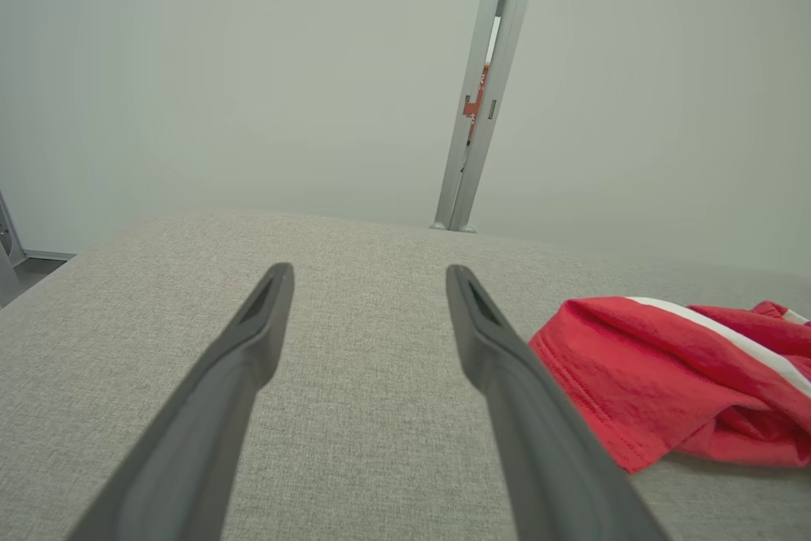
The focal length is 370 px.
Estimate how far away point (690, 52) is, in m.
0.622
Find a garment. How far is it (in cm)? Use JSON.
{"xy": [676, 374], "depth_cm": 21.2}
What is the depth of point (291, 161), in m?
0.748
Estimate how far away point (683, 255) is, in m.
0.817
